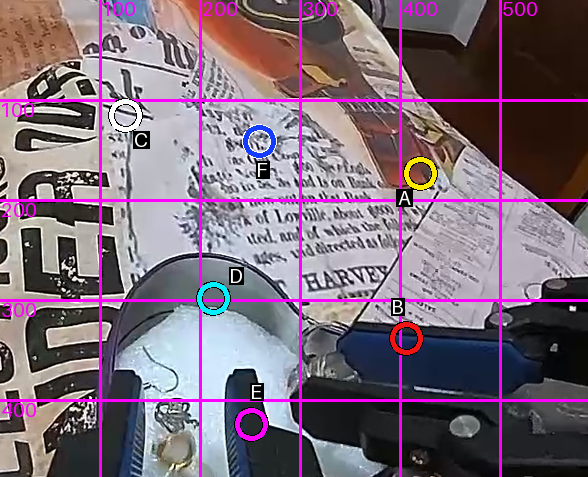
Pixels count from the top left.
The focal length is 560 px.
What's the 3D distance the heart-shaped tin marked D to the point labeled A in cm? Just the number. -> 18.6
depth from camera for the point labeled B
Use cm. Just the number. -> 15.1
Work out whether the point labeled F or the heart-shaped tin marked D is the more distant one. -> point labeled F
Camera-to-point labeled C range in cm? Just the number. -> 28.9
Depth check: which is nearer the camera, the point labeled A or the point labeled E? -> point labeled E
